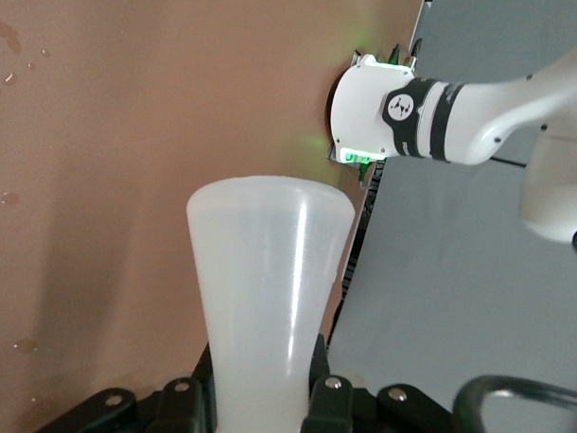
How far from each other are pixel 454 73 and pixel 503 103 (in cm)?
92.1

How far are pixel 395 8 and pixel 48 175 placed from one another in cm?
64.6

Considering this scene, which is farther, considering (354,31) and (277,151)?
(354,31)

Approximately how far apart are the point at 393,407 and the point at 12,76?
324 mm

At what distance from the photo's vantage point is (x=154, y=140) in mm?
370

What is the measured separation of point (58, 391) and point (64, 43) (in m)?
0.327

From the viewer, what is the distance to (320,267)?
0.123m

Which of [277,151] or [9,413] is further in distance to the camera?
[277,151]

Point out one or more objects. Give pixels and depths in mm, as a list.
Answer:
- bottle (268, 303): 118 mm

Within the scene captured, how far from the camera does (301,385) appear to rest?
124mm

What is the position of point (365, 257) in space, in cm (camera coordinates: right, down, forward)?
(30.0, 16.1, 142.3)

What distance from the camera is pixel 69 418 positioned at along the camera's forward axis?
0.100 m

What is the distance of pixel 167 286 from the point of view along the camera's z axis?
1.436 feet

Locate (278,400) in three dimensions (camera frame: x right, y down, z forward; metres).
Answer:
(-0.003, 0.061, 0.121)

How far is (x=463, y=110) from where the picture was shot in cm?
48.0

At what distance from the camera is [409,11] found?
2.346ft

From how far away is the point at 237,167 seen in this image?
472mm

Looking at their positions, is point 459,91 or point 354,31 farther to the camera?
point 354,31
